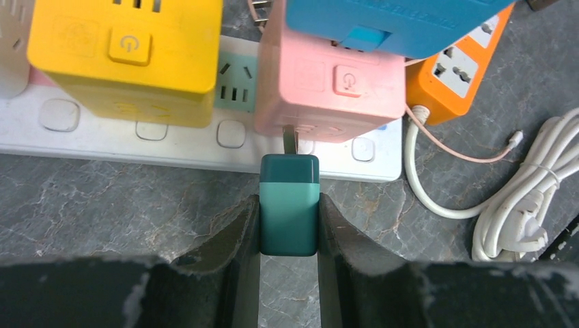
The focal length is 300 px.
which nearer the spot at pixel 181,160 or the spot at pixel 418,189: The spot at pixel 181,160
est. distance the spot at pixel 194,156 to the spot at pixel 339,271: 125mm
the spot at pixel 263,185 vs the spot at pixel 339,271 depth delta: 63mm
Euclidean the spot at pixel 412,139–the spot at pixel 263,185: 145mm
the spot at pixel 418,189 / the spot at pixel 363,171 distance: 65mm
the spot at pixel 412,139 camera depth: 225mm
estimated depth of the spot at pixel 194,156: 167mm
